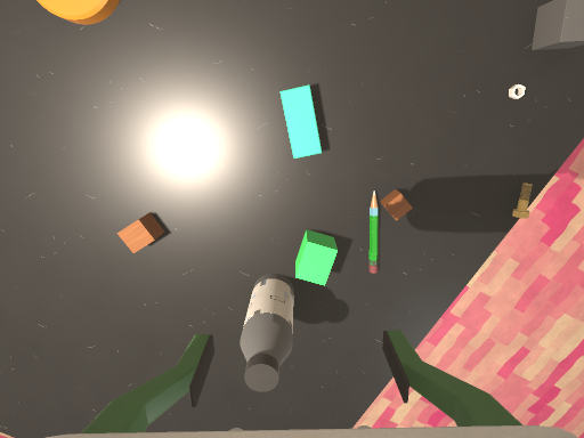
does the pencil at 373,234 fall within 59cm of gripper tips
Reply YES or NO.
YES
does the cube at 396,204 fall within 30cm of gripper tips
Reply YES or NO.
YES
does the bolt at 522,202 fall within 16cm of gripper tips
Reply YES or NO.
NO
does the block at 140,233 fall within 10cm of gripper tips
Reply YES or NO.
NO
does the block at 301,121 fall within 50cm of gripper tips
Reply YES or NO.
YES
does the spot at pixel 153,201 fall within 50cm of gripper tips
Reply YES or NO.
YES
